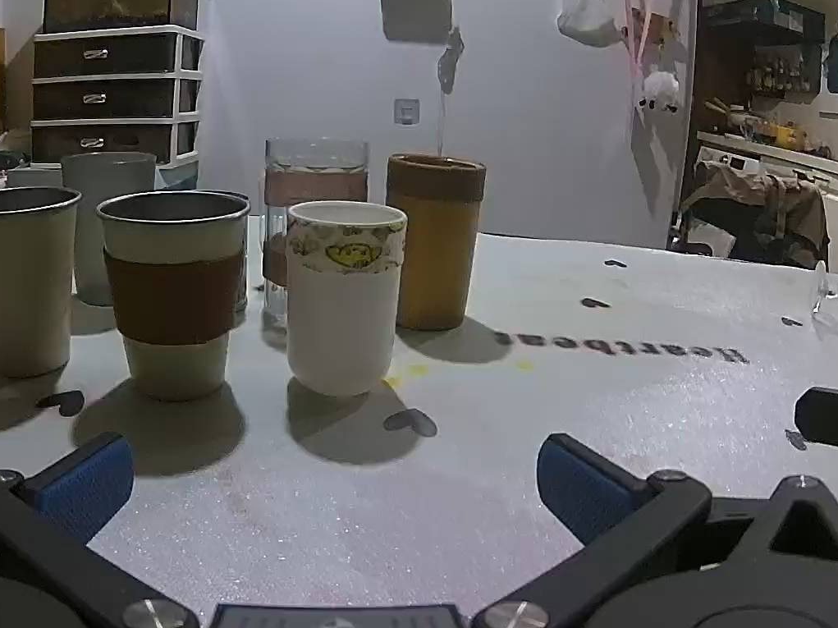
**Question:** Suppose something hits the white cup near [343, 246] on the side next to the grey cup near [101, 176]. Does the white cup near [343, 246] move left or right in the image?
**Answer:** Right.

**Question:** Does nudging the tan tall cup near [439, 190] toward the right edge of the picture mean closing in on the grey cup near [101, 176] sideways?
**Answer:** No.

